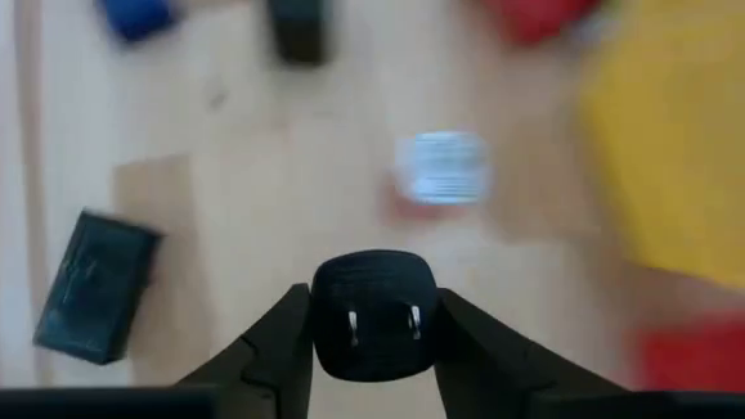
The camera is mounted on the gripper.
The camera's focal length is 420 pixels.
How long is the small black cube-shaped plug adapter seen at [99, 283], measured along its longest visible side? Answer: 0.062 m
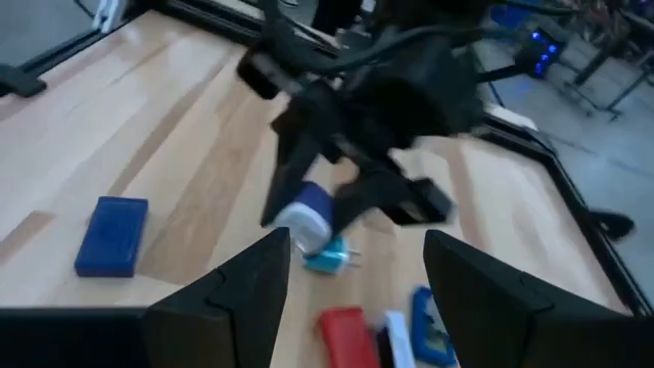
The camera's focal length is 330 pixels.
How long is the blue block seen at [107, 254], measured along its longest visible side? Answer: 0.062 m
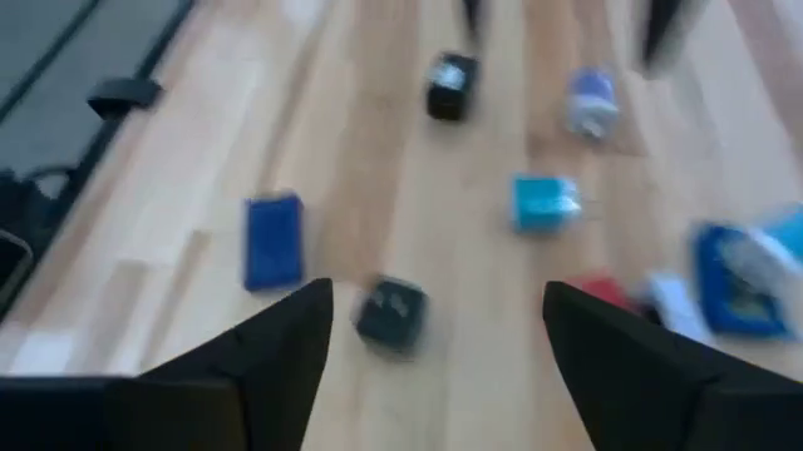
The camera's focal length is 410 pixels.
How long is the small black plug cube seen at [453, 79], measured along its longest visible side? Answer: 0.046 m
